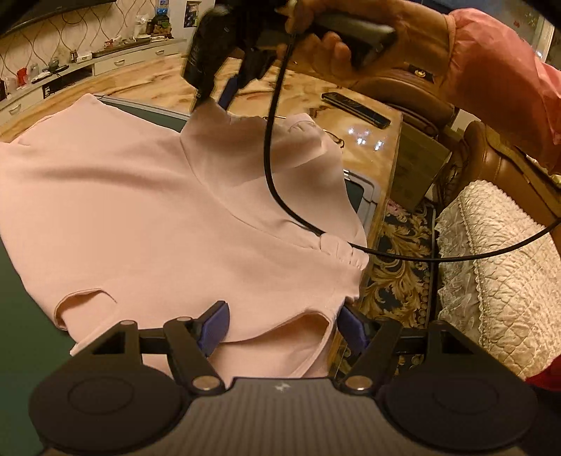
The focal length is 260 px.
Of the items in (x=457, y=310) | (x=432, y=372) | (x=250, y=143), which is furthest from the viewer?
(x=457, y=310)

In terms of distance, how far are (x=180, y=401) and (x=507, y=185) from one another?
1.171m

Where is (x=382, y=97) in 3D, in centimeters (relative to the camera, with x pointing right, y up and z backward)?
(49.0, 73.8, -110.2)

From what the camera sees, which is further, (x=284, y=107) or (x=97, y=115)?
(x=284, y=107)

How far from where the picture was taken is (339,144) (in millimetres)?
403

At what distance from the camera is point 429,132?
110.4cm

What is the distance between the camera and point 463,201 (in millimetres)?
789

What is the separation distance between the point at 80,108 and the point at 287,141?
439mm

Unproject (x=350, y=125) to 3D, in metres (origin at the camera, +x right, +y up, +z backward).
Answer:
(0.134, 0.239, -0.477)

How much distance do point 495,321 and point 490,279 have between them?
12.7 centimetres

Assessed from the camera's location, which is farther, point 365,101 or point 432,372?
point 365,101

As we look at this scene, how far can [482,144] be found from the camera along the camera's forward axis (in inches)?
32.37

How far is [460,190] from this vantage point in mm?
918

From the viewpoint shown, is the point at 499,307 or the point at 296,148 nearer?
the point at 296,148

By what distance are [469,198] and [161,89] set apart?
3.235 ft

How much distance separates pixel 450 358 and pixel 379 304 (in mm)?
803

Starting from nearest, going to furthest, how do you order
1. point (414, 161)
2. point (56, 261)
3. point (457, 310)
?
point (56, 261) → point (457, 310) → point (414, 161)

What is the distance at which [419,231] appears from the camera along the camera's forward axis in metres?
1.094

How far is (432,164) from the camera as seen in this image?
1019 mm

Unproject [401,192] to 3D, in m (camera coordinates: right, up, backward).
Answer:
(0.569, 0.258, -1.170)

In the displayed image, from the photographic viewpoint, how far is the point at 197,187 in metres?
0.234

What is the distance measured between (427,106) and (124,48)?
2.140 meters

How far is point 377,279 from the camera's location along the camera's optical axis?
2.858ft
